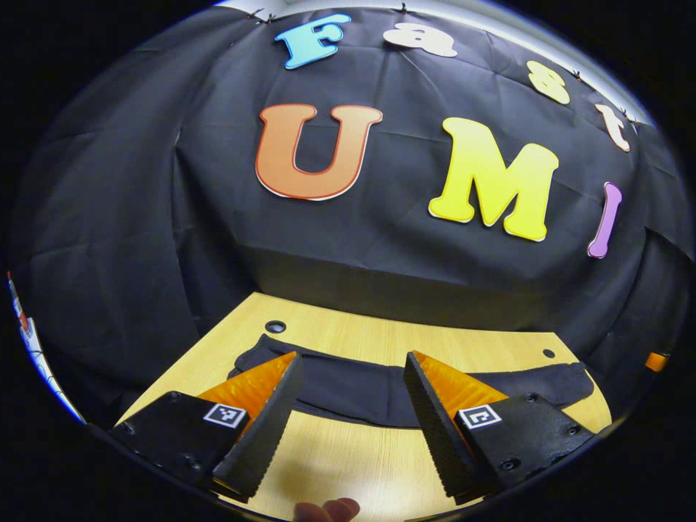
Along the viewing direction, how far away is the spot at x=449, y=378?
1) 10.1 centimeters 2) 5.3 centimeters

1)

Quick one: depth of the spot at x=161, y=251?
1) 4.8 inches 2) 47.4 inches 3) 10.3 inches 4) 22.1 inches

4)

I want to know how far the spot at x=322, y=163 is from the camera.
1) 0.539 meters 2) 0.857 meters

1)

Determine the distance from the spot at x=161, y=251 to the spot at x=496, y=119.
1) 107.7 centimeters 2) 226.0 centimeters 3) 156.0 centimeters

1)

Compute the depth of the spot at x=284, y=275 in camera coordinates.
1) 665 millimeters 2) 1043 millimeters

1)

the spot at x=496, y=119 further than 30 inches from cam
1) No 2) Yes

1)

